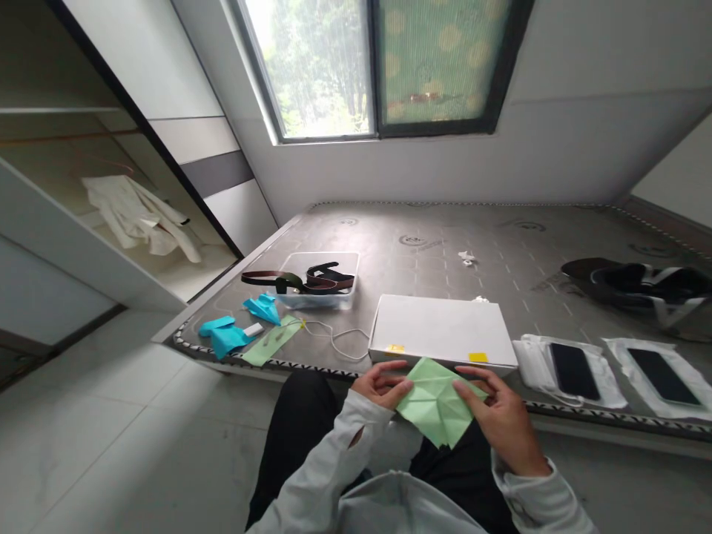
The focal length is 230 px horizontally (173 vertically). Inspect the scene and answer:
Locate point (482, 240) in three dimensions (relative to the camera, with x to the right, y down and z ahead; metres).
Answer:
(0.641, -0.175, 1.128)

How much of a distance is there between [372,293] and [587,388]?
2.297ft

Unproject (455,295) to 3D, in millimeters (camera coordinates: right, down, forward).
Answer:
(380, 143, 862)

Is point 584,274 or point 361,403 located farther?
point 584,274

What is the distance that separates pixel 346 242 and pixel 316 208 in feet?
2.210

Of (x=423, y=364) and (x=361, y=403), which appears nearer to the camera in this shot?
(x=361, y=403)

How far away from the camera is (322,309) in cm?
86.3

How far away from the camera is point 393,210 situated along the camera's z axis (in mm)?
1546

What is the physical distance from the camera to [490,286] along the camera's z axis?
87.9 cm

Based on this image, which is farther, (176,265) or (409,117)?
(176,265)

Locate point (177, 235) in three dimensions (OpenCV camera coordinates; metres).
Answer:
(-1.044, -0.248, 1.395)

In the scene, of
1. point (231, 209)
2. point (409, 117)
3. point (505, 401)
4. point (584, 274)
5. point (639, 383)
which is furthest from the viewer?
point (231, 209)

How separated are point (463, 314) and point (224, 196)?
1.584 m

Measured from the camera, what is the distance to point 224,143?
1390mm

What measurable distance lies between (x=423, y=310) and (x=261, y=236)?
5.188 ft

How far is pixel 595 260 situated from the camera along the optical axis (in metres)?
0.770

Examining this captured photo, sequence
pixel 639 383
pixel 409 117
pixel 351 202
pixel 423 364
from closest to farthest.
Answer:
pixel 423 364 < pixel 639 383 < pixel 409 117 < pixel 351 202

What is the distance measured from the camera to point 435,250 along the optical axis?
1.111 m

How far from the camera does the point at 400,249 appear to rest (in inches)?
45.76

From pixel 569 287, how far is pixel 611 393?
453 mm

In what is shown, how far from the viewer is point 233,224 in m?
1.583

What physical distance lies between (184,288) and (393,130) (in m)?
1.843

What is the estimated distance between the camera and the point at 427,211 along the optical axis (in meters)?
1.473
